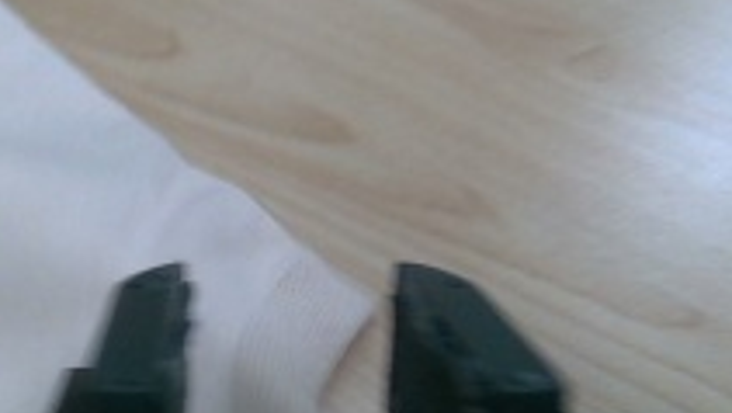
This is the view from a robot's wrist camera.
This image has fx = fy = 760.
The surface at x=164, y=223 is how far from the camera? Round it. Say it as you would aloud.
Fourteen centimetres

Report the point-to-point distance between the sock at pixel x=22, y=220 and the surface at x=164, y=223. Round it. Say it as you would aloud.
Three centimetres

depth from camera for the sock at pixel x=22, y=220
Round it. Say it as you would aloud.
Thirteen centimetres

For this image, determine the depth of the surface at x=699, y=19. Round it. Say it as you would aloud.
Twenty-two centimetres

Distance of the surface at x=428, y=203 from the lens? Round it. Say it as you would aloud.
Seventeen centimetres

